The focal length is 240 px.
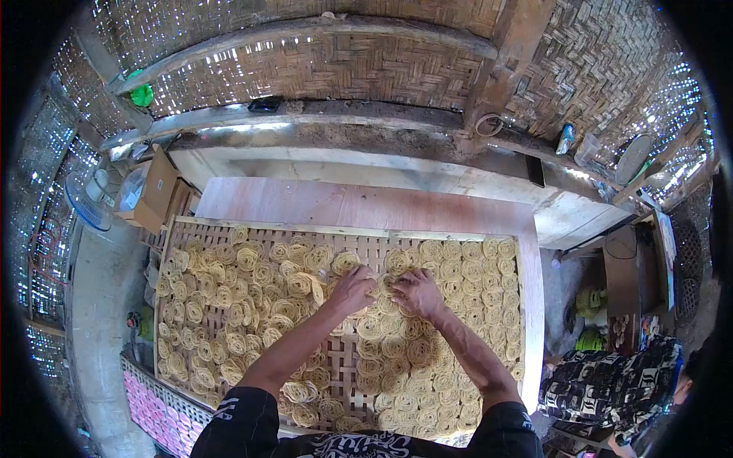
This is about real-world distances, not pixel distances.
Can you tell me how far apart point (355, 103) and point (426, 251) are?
484 mm

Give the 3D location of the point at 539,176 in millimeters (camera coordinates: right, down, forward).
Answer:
(650, -187, 696)

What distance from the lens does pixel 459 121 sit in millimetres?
639

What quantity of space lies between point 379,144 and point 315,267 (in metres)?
0.424

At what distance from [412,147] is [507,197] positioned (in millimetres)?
465

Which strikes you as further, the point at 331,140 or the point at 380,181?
the point at 380,181

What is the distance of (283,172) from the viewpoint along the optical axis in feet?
2.738

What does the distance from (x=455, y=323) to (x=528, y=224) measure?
47.6 cm

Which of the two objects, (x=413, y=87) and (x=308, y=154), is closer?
(x=413, y=87)

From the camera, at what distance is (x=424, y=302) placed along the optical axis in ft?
1.613

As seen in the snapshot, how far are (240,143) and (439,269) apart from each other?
0.765 metres

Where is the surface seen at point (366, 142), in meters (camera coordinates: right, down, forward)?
(-0.006, -0.266, 0.715)

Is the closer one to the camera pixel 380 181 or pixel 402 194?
pixel 402 194

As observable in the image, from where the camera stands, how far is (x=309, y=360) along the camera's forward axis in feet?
1.653

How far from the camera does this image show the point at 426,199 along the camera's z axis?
2.305 ft

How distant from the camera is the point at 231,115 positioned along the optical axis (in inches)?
24.03

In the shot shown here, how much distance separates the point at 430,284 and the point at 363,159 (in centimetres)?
44.1

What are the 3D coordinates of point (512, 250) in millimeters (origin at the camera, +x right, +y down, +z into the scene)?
(443, 77, 621)

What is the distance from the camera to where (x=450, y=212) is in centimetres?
68.8

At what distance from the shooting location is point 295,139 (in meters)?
0.706

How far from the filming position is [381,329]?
0.545m
